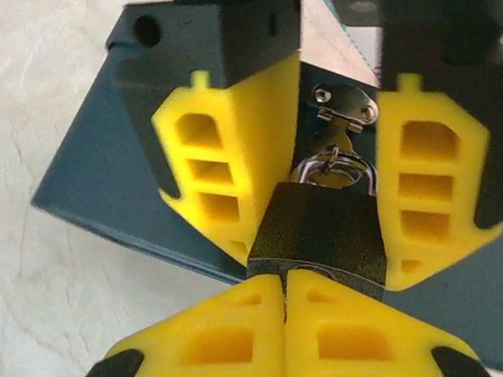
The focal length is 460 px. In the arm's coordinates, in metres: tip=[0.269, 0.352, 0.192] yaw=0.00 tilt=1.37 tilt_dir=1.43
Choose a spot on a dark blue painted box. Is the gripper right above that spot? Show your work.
Dark blue painted box: at (98, 173)
Going straight down, the gripper lands: below the image
Error right in the image ≈ -0.037 m
Error up in the image ≈ 0.052 m
Image right, in the arm's axes = (cos(yaw), sin(yaw)) = (cos(0.00), sin(0.00)) = (1.000, 0.000)
Image up, in the arm's axes = (-sin(yaw), cos(yaw)) = (0.000, 1.000)
Move = error right × image right + error up × image up = -0.037 × (1.000, 0.000) + 0.052 × (0.000, 1.000) = (-0.037, 0.052) m
Target = tip + move = (0.269, 0.352) + (-0.037, 0.052) = (0.232, 0.404) m
Distance to move = √((-0.037)² + 0.052²) = 0.064 m
Lined up (within 0.02 m)? 0.064 ≥ 0.02, so no
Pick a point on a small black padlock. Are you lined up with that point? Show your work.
Small black padlock: at (319, 231)
Going straight down, the gripper lands: below the image
Error right in the image ≈ 0.006 m
Error up in the image ≈ 0.016 m
Image right, in the arm's axes = (cos(yaw), sin(yaw)) = (cos(0.00), sin(0.00)) = (1.000, 0.000)
Image up, in the arm's axes = (-sin(yaw), cos(yaw)) = (0.000, 1.000)
Move = error right × image right + error up × image up = 0.006 × (1.000, 0.000) + 0.016 × (0.000, 1.000) = (0.006, 0.016) m
Target = tip + move = (0.269, 0.352) + (0.006, 0.016) = (0.275, 0.368) m
Distance to move = √(0.006² + 0.016²) = 0.017 m
Lined up (within 0.02 m)? 0.017 < 0.02, so yes
